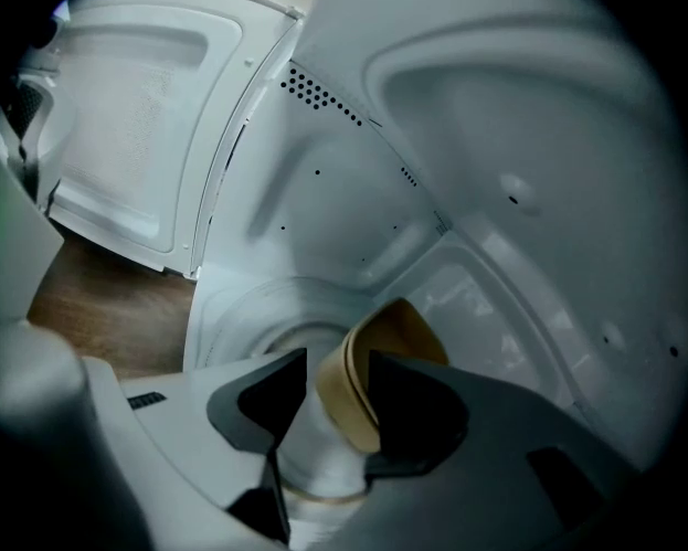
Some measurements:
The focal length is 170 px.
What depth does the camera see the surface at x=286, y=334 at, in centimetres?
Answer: 14.7 cm from the camera.
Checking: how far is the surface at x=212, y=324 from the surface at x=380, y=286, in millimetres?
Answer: It comes to 240 mm.
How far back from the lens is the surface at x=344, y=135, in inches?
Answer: Roughly 3.8 in.
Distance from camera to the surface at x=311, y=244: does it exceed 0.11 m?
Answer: yep
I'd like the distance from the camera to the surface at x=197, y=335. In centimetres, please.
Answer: Close to 9.7 cm.
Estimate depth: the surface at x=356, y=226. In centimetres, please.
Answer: The surface at x=356, y=226 sits about 18.9 cm away.
